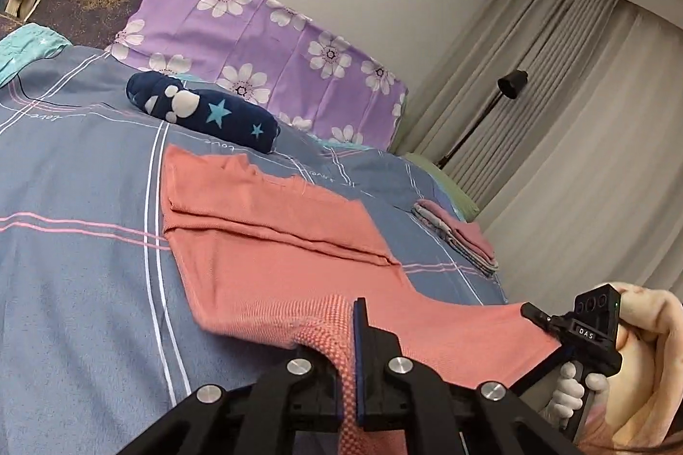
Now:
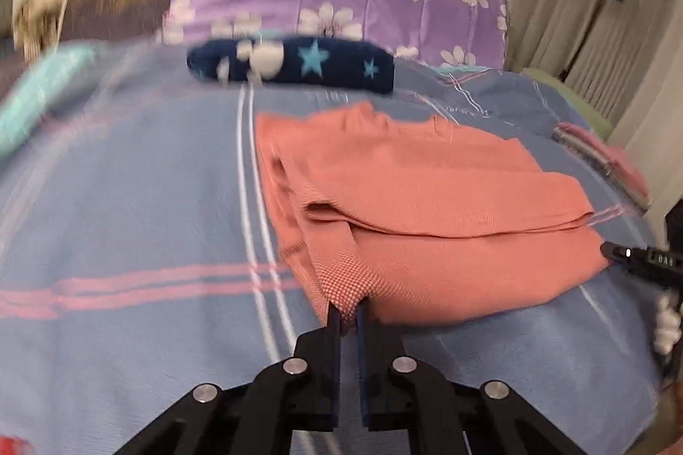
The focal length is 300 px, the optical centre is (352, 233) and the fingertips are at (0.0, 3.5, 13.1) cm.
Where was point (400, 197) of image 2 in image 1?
[245, 217]
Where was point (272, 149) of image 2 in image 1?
[172, 168]
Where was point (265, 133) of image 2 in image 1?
[169, 157]
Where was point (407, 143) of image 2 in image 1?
[264, 187]
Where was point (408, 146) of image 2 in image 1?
[264, 189]
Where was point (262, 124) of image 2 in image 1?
[169, 152]
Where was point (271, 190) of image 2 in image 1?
[166, 193]
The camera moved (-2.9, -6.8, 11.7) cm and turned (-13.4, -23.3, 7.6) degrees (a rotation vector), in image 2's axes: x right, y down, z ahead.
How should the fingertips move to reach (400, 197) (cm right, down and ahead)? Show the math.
Same point in image 1: (245, 217)
Lens distortion: small
Without the rotation = (245, 217) rotated by (13.4, 23.3, -7.6) degrees = (364, 153)
Parallax in y = 153 - 197 = -44 px
Pixels from centre = 153 - 233 = -80 px
Depth = (focal length * move down - pixels from centre * move ahead) / parallax = (300 * (-6.8) - (-80) * 11.7) / (-44) = (-2040 - (-936)) / (-44) = -1104 / (-44) = 25.1 cm
Right of the camera = (x - centre x) * depth / focal length = (400 - 352) * 25.1 / 300 = 4.0 cm
Down from the camera = (y - centre y) * depth / focal length = (197 - 233) * 25.1 / 300 = -3.0 cm
From the fingertips = (right, down, depth) - fingertips = (4.0, -3.0, 25.1) - (0.0, 3.5, 13.1) = (4.0, -6.5, 12.0) cm
Is that point where the fingertips would close? no
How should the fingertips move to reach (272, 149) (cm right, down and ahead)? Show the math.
Same point in image 1: (172, 168)
Lens distortion: significant, but it mostly cancels in the depth
Without the rotation = (172, 168) rotated by (13.4, 23.3, -7.6) degrees = (295, 120)
Parallax in y = 120 - 149 = -29 px
Pixels from centre = 120 - 233 = -113 px
Depth = (focal length * move down - pixels from centre * move ahead) / parallax = (300 * (-6.8) - (-113) * 11.7) / (-29) = (-2040 - (-1322.1)) / (-29) = -717.9 / (-29) = 24.8 cm
Right of the camera ~ -6.9 cm
Down from the camera ~ -7.4 cm
From the fingertips = (right, down, depth) - fingertips = (-6.9, -7.4, 24.8) - (0.0, 3.5, 13.1) = (-6.9, -10.9, 11.7) cm
Is that point where the fingertips would close? no
